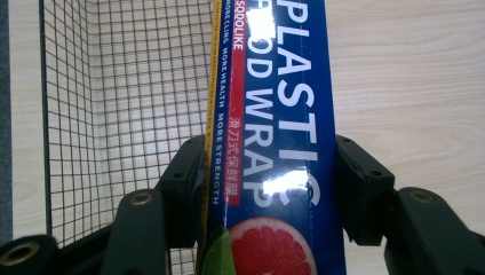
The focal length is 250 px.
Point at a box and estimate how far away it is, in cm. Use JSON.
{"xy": [271, 226], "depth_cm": 7.8}
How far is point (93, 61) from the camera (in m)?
0.280
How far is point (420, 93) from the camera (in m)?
0.297
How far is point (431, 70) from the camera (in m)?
0.301
